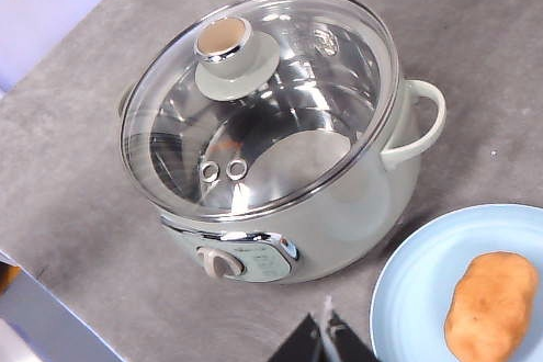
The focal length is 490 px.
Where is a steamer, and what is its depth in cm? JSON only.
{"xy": [294, 204], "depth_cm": 34.8}
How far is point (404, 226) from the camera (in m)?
0.46
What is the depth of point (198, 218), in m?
0.37
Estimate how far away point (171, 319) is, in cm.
48.7
